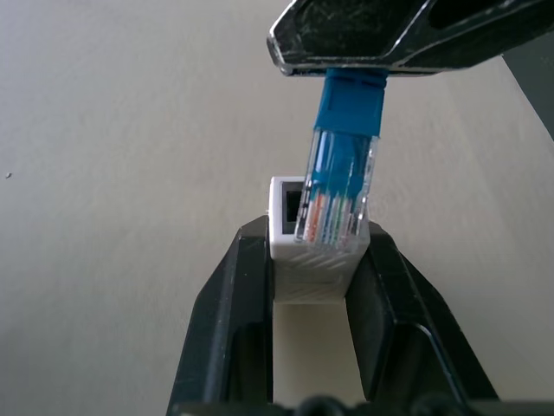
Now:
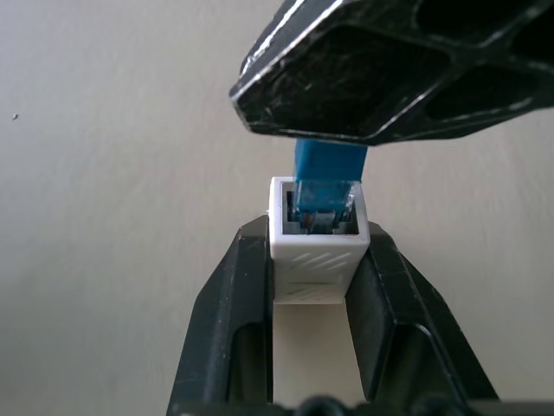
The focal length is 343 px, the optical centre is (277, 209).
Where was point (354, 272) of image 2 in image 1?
on the gripper
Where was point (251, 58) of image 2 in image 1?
moved
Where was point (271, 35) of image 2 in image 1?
moved
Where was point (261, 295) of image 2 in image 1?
on the gripper
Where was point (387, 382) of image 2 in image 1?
on the gripper
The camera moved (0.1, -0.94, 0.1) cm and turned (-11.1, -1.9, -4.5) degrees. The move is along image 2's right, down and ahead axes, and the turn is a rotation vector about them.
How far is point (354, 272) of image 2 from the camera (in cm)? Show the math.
Match in image 1: it moves with the camera, so can't triangulate
Depth by eye: about 7.9 cm
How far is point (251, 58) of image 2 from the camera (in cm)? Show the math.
Match in image 1: it moved, so can't triangulate
Depth by eye: about 6.0 cm
